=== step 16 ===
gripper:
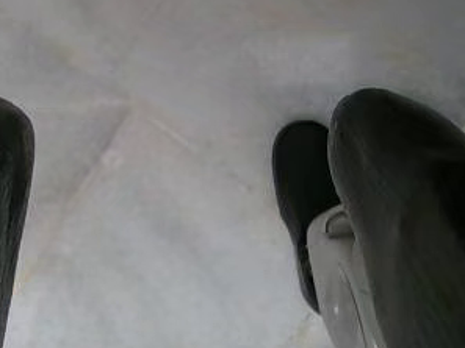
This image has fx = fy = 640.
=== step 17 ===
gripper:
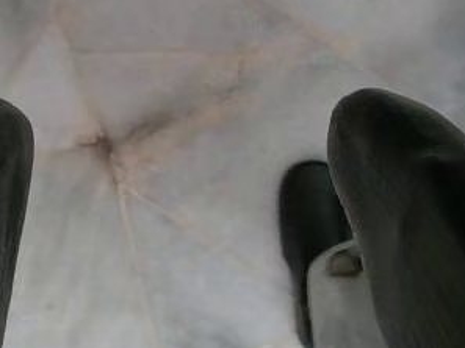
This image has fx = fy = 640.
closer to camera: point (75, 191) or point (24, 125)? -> point (24, 125)
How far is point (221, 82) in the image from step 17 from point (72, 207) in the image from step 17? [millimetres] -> 201
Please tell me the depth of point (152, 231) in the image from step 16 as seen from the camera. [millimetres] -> 676
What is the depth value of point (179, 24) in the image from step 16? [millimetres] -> 645
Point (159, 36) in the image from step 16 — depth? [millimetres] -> 647
